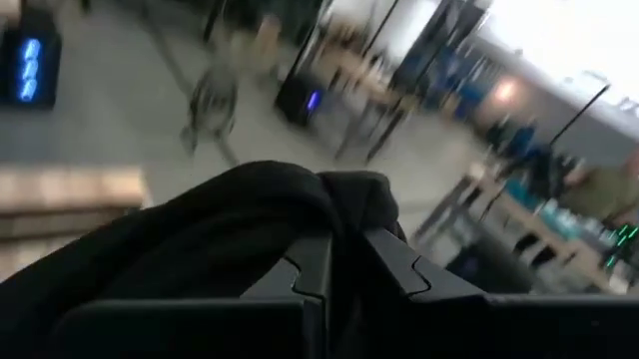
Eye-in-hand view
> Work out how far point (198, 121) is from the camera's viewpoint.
102 in.
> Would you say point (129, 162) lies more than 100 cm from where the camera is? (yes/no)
Yes.
